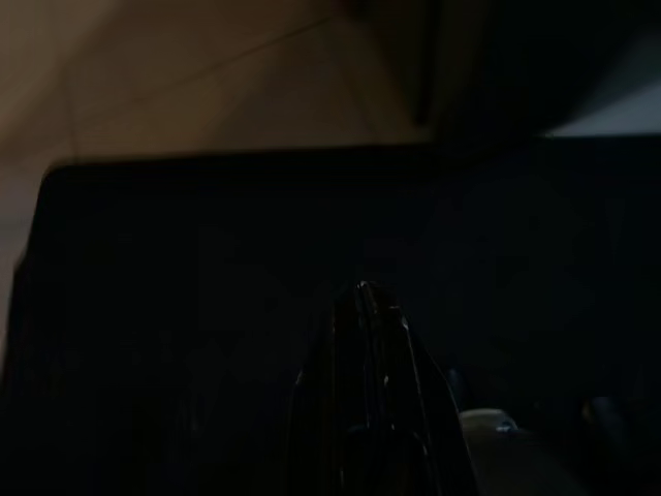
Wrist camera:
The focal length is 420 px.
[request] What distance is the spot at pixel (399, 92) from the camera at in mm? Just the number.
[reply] 751
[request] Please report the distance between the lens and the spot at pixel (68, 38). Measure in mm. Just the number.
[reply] 888
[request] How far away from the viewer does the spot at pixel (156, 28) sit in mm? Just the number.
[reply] 846
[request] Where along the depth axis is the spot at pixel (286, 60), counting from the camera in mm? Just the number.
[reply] 798
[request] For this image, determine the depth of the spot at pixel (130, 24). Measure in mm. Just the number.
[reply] 861
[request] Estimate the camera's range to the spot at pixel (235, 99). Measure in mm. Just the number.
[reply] 790
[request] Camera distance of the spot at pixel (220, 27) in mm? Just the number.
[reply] 829
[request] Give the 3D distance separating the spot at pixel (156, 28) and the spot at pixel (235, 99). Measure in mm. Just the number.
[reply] 253
